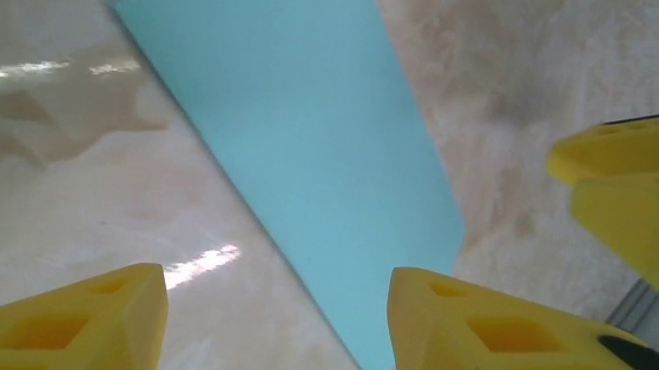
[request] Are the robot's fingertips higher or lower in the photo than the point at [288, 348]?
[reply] In the photo, the robot's fingertips appear higher than the point at [288, 348].
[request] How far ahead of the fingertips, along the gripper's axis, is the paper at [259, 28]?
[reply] 8 centimeters.
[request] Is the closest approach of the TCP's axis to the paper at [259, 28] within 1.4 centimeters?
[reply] No.
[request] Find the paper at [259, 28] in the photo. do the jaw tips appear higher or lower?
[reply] In the photo, the jaw tips appear lower than the paper at [259, 28].
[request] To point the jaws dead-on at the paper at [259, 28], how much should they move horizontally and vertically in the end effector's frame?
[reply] 1 centimeter left, then 3 centimeters up.
